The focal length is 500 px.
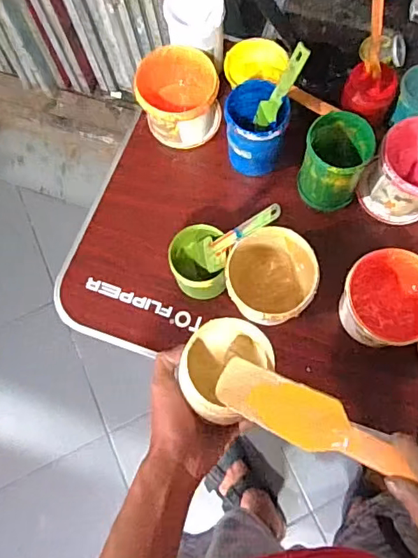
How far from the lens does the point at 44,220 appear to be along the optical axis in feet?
5.262

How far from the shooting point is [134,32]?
3.648 ft

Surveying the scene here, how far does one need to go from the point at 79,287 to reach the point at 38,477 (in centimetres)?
81.8

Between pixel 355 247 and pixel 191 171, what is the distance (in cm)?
31.5

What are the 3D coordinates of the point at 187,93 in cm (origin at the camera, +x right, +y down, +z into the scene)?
(-3.6, -32.2, 82.5)

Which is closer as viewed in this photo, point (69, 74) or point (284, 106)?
point (284, 106)

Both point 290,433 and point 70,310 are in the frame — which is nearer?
point 290,433

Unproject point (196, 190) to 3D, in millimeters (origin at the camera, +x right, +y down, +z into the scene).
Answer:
(-19, -157, 848)

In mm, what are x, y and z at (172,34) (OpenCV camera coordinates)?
(-61, -417, 806)

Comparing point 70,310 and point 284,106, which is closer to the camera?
point 284,106

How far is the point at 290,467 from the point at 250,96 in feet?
3.308

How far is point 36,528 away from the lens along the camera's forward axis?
1.383m

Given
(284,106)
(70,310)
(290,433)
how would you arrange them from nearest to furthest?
(290,433), (284,106), (70,310)

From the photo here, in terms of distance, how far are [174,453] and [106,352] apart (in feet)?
3.273

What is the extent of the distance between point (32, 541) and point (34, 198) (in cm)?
94.4

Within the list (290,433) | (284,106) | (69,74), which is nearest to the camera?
(290,433)

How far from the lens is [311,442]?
0.433 m

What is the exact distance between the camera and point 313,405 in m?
0.451

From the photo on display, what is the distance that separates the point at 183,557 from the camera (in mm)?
758

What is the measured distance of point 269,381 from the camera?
0.472 m

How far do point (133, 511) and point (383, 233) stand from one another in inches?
22.98

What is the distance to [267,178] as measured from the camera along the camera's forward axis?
84.5 centimetres

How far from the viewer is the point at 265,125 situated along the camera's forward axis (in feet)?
2.542
